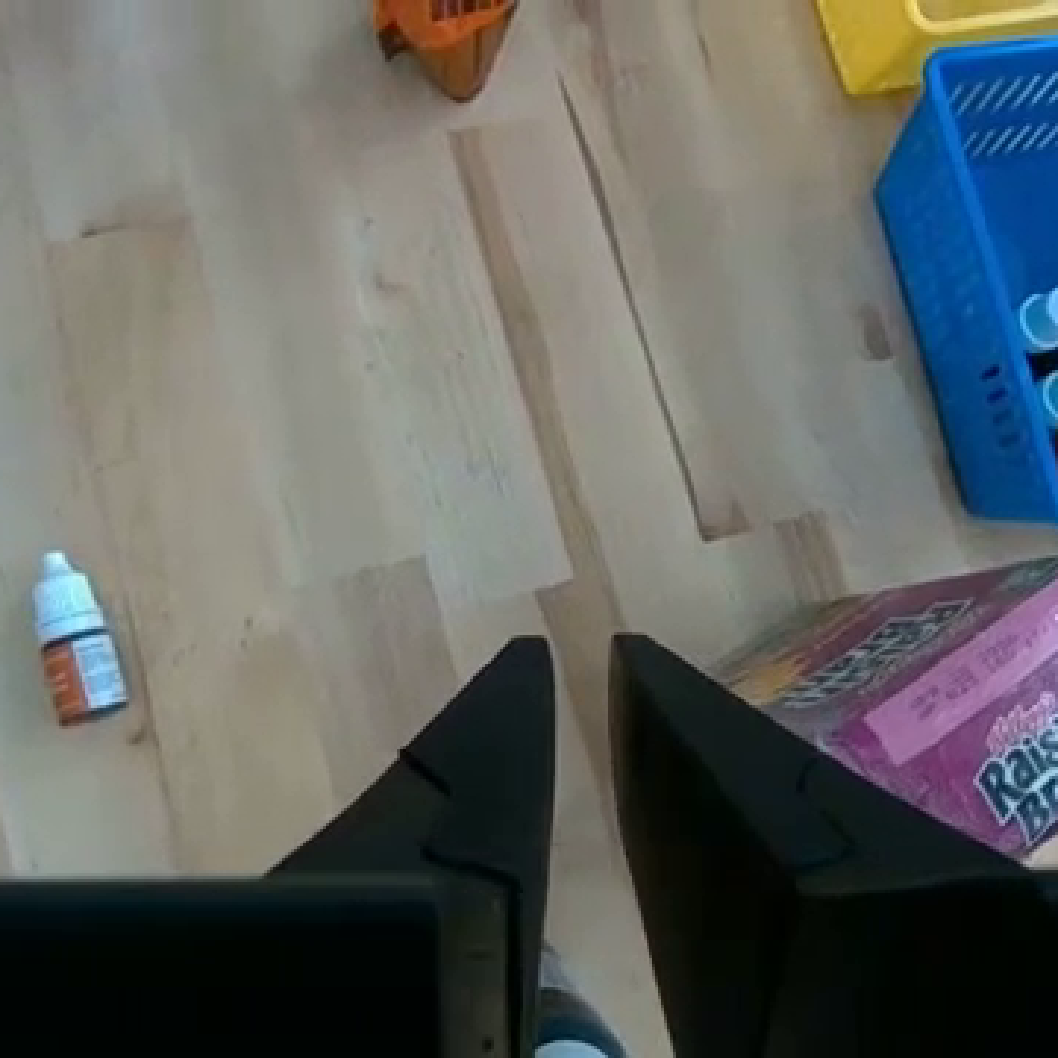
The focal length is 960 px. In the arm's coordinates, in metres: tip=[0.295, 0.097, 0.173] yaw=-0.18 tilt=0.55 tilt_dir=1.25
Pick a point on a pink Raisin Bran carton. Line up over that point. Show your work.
Pink Raisin Bran carton: pixel (965, 706)
Spot straight below the gripper: (491, 697)
Error right in the picture ≈ 0.082 m
Error up in the picture ≈ -0.002 m
Picture right, in the arm's axes = (cos(yaw), sin(yaw)) = (cos(-0.18), sin(-0.18)) = (0.984, -0.179)
Picture up, in the arm's axes = (-sin(yaw), cos(yaw)) = (0.179, 0.984)
Move = error right · picture right + error up · picture up = 0.082 · (0.984, -0.179) + (-0.002) · (0.179, 0.984) = (0.080, -0.017) m
Target = tip + move = (0.295, 0.097) + (0.080, -0.017) = (0.375, 0.080) m
Length of the move = √(0.080² + (-0.017)²) = 0.082 m
Lined up before the move (within 0.02 m)? 0.082 ≥ 0.02, so no
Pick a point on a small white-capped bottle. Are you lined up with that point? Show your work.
Small white-capped bottle: pixel (77, 645)
Spot straight below the gripper: (491, 697)
Error right in the picture ≈ -0.114 m
Error up in the picture ≈ 0.013 m
Picture right, in the arm's axes = (cos(yaw), sin(yaw)) = (cos(-0.18), sin(-0.18)) = (0.984, -0.179)
Picture up, in the arm's axes = (-sin(yaw), cos(yaw)) = (0.179, 0.984)
Move = error right · picture right + error up · picture up = -0.114 · (0.984, -0.179) + 0.013 · (0.179, 0.984) = (-0.110, 0.033) m
Target = tip + move = (0.295, 0.097) + (-0.110, 0.033) = (0.185, 0.130) m
Length of the move = √((-0.110)² + 0.033²) = 0.115 m
Lined up (within 0.02 m)? 0.115 ≥ 0.02, so no
